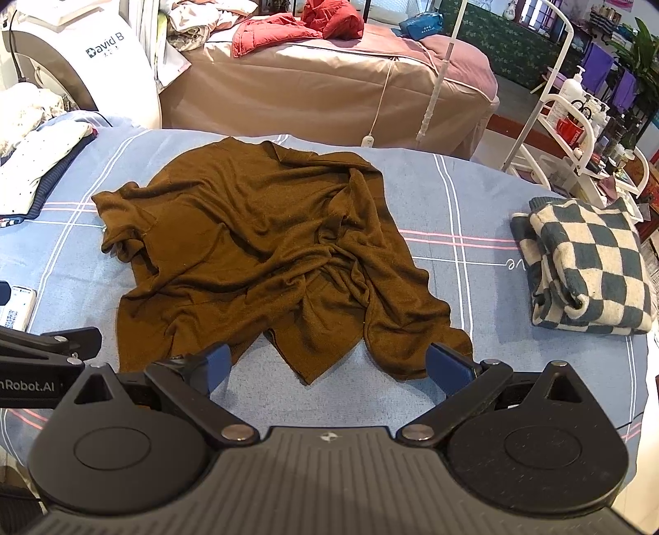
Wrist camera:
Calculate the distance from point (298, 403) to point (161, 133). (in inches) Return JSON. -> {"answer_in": 22.2}
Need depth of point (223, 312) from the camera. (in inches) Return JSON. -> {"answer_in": 13.7}
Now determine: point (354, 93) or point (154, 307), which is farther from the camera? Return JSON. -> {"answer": "point (354, 93)"}
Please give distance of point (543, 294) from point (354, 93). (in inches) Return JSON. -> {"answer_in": 38.5}
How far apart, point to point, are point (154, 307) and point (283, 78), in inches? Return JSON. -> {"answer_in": 39.1}
